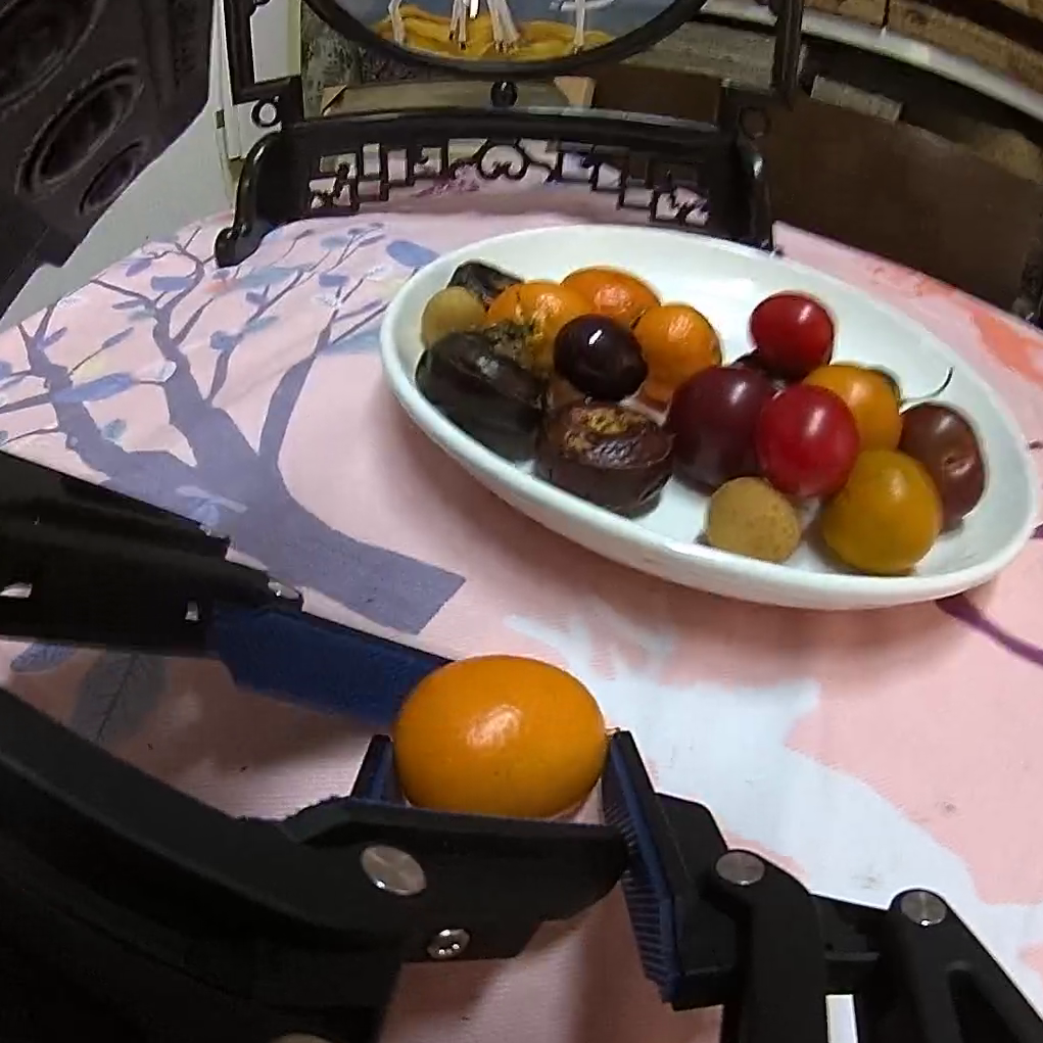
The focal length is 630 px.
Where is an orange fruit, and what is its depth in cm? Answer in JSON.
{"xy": [506, 738], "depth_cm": 10.6}
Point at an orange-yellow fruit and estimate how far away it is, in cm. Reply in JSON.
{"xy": [614, 295], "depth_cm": 21.5}
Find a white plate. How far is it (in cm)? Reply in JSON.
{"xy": [721, 277], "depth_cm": 28.5}
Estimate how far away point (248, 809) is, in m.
0.125
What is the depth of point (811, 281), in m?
0.271
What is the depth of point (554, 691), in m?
0.114
